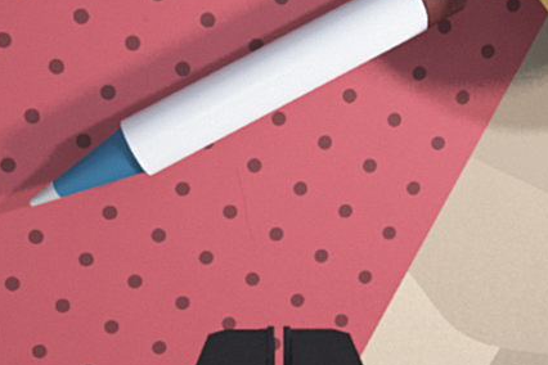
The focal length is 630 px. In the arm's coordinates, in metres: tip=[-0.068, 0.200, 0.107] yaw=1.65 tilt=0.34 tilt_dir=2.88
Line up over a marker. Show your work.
Marker: pixel (269, 77)
Where the gripper would land: (235, 179)
Gap right in the image ≈ 0.009 m
Gap up in the image ≈ 0.031 m
Image right, in the arm's axes = (cos(yaw), sin(yaw)) = (cos(1.65), sin(1.65)) = (-0.079, 0.997)
Image up, in the arm's axes = (-sin(yaw), cos(yaw)) = (-0.997, -0.079)
Move = gap right × image right + gap up × image up = 0.009 × (-0.079, 0.997) + 0.031 × (-0.997, -0.079) = (-0.032, 0.007) m
Goal = tip + move = (-0.068, 0.200) + (-0.032, 0.007) = (-0.100, 0.207) m
Length of the move = √((-0.032)² + 0.007²) = 0.033 m
Lined up to begin with (within 0.02 m)? 0.033 ≥ 0.02, so no
